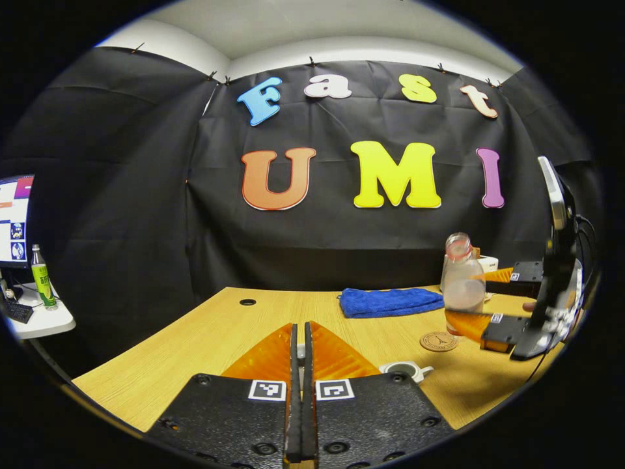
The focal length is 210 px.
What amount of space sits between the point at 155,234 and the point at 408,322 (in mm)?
899

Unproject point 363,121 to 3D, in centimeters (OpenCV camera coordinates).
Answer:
(22.6, -55.1, 75.5)

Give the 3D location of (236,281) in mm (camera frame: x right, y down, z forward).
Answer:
(-318, 222, 814)

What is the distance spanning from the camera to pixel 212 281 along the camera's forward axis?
2.673 feet

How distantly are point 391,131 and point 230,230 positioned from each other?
2.676ft

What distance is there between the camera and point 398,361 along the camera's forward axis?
286 millimetres

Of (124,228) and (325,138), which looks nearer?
(124,228)

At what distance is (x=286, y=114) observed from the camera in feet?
2.708

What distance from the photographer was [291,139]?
2.687 ft

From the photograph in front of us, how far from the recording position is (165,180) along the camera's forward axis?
674 mm

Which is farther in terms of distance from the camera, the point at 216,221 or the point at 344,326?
the point at 216,221

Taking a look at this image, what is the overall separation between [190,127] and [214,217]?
56.6cm

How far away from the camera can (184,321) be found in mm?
388

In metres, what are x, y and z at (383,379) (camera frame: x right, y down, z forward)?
(0.032, 0.069, 0.064)

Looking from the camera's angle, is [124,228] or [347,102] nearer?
[124,228]

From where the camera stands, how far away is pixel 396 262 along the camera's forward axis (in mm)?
708

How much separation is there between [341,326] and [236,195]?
2.213 feet

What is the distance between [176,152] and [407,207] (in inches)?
39.29

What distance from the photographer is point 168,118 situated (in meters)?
0.638

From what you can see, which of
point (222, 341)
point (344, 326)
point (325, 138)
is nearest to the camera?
point (222, 341)

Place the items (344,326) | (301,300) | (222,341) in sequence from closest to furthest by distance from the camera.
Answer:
1. (222,341)
2. (344,326)
3. (301,300)

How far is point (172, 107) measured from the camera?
2.098 feet

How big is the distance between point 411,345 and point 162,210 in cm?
94.0
